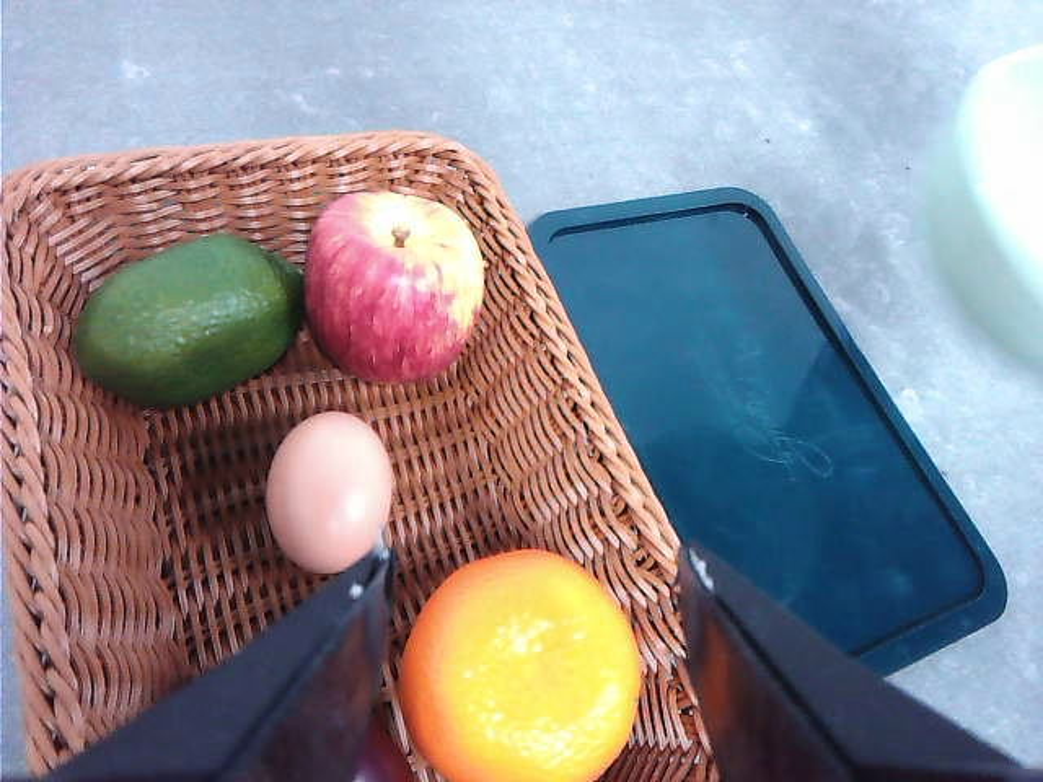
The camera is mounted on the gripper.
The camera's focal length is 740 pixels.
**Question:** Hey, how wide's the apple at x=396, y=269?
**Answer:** 6.8cm.

